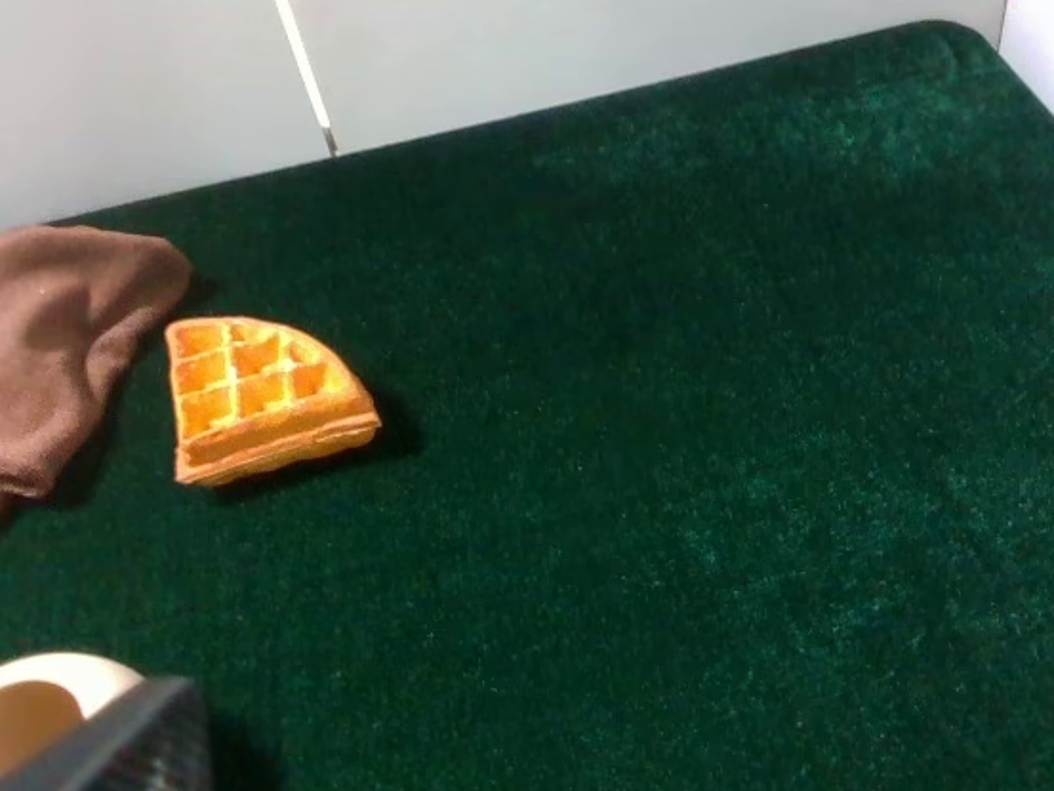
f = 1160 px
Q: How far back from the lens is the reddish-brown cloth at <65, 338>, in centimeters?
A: ~54.3 centimeters.
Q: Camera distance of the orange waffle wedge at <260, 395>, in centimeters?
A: ~49.3 centimeters.
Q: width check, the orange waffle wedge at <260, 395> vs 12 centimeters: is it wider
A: No.
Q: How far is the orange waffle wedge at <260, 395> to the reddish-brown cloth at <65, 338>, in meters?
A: ~0.119 meters.
